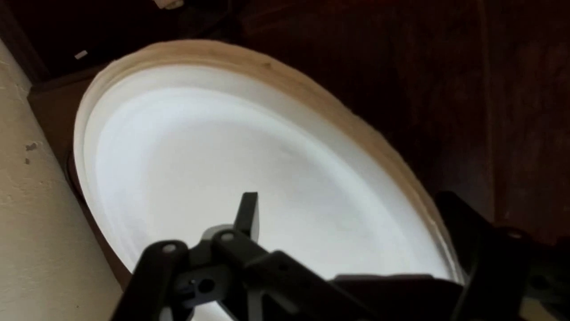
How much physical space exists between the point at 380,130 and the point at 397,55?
0.04 m

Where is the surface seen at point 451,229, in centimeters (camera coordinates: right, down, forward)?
(7.3, 3.0, 14.2)

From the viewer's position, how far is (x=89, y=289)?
1.186 feet

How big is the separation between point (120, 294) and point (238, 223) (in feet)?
1.15

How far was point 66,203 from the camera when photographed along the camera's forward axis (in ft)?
1.12

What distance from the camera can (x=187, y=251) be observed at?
4.25 inches

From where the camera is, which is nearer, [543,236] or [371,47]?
[371,47]

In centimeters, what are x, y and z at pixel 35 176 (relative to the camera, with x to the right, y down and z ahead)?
(-24.0, 1.6, 31.7)

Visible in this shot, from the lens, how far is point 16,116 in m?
0.30

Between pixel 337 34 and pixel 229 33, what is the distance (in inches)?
2.78

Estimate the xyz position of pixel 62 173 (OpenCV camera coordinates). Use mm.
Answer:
(-229, 14, 338)

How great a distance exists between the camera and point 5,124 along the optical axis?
29.8 cm

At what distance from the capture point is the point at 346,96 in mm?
198

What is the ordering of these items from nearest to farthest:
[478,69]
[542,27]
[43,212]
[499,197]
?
[478,69]
[499,197]
[542,27]
[43,212]

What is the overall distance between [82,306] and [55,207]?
0.371 feet

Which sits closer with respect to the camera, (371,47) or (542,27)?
(371,47)

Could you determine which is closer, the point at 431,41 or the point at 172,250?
the point at 172,250

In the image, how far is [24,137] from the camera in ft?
1.02

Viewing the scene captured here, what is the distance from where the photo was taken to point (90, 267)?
363 mm

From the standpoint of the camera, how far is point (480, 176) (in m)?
0.19

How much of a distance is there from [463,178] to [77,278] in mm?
380

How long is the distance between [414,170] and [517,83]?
0.474ft

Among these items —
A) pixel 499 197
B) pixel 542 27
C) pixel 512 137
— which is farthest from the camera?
pixel 512 137
